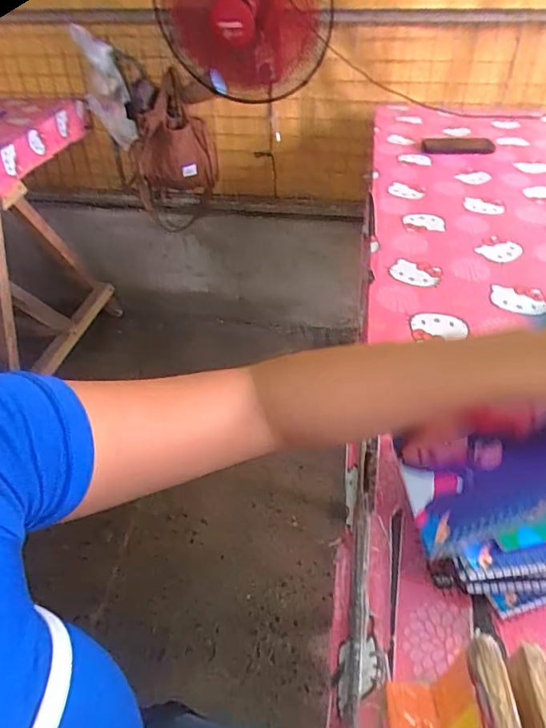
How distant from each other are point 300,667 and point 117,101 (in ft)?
5.661

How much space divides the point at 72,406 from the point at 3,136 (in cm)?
145.0

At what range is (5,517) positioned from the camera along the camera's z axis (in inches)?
8.33

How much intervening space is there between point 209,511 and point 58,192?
1322 mm

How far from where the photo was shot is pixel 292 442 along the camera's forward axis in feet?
1.166

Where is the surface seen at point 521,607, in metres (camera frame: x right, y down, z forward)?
(0.195, 0.191, 0.379)

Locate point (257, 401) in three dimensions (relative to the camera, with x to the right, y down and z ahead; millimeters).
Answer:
(-11, 26, 342)

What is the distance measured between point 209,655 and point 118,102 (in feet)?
5.407

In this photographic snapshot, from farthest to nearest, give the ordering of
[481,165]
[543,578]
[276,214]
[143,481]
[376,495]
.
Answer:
[276,214]
[481,165]
[376,495]
[543,578]
[143,481]

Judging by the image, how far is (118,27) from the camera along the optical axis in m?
1.510

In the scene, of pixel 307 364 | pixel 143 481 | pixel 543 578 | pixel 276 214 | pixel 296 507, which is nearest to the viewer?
pixel 143 481

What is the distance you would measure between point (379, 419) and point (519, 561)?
14.6 centimetres

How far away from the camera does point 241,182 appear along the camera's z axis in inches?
68.09

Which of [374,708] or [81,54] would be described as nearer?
[374,708]

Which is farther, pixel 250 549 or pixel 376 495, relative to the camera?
pixel 250 549

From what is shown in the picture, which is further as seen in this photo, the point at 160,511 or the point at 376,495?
the point at 160,511

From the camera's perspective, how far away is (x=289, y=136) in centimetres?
169.3

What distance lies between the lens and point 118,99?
62.15 inches

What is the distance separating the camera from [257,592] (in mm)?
1246

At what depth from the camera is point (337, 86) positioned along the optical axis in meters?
1.450

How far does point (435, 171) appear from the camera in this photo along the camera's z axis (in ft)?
3.527

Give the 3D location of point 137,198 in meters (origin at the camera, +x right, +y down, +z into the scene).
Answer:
(-0.504, -0.617, 1.796)

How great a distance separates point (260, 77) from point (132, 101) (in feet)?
1.495
